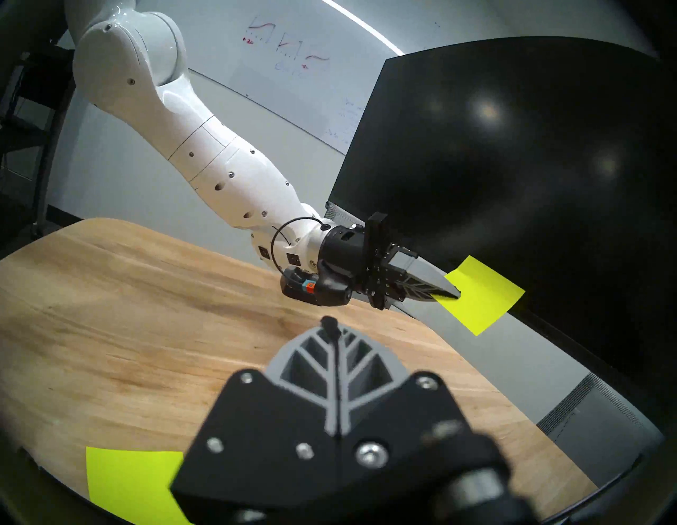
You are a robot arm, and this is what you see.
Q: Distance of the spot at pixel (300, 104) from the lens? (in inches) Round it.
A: Around 62 inches.
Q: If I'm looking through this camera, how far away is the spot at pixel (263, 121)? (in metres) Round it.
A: Its depth is about 1.54 metres.
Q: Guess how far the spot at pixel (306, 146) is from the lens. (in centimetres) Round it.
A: It's roughly 168 centimetres from the lens.
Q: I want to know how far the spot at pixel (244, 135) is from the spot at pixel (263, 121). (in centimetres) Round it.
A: Straight line: 14 centimetres.
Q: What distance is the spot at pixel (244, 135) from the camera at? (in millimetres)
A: 1532 millimetres.
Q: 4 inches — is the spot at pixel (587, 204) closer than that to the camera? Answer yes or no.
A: no
